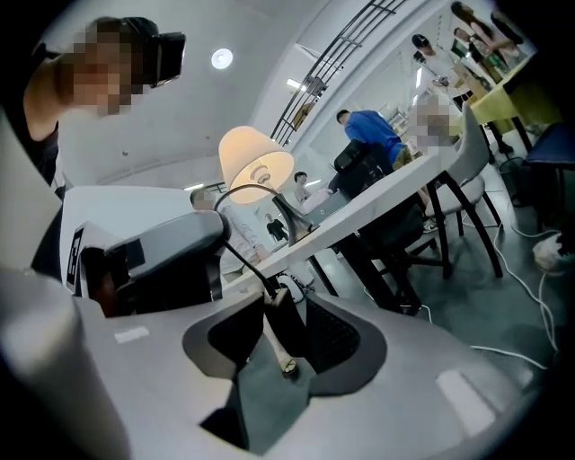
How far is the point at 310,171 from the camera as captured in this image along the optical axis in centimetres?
340.9

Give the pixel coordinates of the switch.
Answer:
(287, 325)

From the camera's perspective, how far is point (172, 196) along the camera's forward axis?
2.035m

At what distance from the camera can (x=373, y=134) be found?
0.852 metres

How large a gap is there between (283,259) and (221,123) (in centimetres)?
555.7

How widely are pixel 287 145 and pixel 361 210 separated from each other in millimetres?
4239

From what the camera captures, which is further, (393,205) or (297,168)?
(297,168)

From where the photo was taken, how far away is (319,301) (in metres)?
0.088

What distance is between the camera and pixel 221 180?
18.529 ft

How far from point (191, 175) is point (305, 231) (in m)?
6.382

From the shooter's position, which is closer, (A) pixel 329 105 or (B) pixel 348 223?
(B) pixel 348 223

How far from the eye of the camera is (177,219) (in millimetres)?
78

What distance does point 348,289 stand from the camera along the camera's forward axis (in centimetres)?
130.0

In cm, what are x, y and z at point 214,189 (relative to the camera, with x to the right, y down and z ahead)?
(-236.5, -133.1, 420.8)

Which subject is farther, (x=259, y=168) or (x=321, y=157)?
(x=321, y=157)

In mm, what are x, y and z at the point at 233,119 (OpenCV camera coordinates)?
(-1766, -3751, 3798)

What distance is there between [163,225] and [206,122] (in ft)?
17.877

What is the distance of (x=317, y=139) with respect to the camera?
2.908 meters
